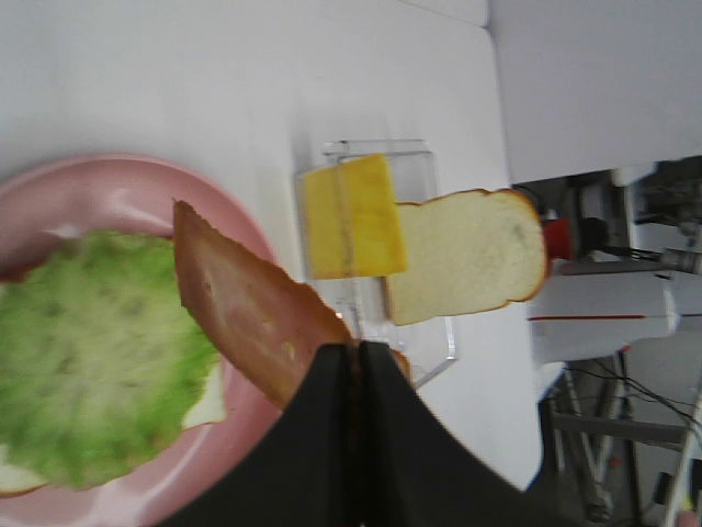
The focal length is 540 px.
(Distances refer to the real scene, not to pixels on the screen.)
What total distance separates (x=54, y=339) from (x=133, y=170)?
0.090 metres

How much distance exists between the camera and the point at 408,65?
0.539 metres

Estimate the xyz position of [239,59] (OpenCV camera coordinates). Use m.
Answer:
(-0.074, -0.122, 0.370)

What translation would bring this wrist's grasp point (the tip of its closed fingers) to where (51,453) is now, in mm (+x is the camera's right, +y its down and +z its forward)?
(-129, 61, 116)

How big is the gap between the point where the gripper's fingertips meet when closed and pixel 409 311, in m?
0.349

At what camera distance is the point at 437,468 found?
0.072 meters

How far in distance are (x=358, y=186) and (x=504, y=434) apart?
45.1 cm

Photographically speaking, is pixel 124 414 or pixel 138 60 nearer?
pixel 124 414

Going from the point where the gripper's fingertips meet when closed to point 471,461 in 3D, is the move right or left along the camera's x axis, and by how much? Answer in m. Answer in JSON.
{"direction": "right", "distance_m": 0.017}

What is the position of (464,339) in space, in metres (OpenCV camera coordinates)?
(0.129, 0.112, 0.604)

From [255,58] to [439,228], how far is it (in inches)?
7.71

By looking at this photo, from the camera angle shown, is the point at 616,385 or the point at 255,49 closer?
the point at 255,49

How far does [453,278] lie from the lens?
450 mm

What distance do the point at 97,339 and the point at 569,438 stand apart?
330.1 centimetres

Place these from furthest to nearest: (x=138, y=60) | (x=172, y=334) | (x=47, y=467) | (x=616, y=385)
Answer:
1. (x=616, y=385)
2. (x=138, y=60)
3. (x=172, y=334)
4. (x=47, y=467)

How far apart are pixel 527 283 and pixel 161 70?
0.310 metres

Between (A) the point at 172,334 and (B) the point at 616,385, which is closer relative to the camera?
(A) the point at 172,334

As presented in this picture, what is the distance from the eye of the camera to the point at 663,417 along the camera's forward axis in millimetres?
2985

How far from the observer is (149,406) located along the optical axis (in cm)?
27.4

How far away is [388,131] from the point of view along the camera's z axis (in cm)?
50.4

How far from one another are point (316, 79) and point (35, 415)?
0.302m

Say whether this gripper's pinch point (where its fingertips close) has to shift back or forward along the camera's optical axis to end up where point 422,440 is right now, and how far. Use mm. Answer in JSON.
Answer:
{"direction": "back", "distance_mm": 42}

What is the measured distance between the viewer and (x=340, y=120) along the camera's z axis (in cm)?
45.0

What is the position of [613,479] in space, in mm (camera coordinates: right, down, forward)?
(1648, 1492, 3403)

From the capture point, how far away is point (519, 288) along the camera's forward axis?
0.438 m

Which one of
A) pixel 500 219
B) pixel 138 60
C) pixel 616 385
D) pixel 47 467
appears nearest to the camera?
pixel 47 467

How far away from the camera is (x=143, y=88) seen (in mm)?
313
